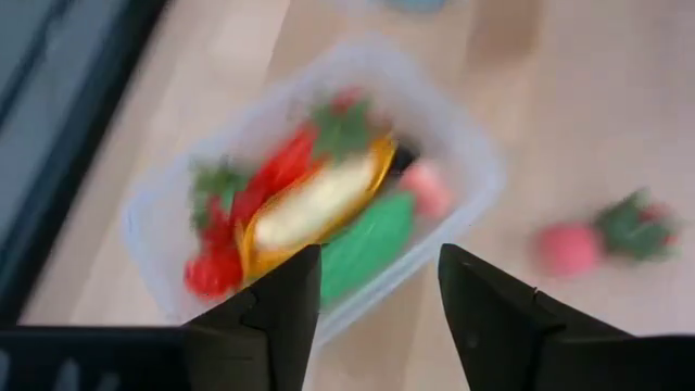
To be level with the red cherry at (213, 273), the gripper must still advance 5.3 centimeters.
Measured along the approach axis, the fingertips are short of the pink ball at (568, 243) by 6.9 centimeters.
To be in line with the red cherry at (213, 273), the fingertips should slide 7.8 centimeters to the left.
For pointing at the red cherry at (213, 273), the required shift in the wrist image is down.
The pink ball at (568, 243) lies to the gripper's right.
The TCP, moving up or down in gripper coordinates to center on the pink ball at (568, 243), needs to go 3.0 centimeters down.
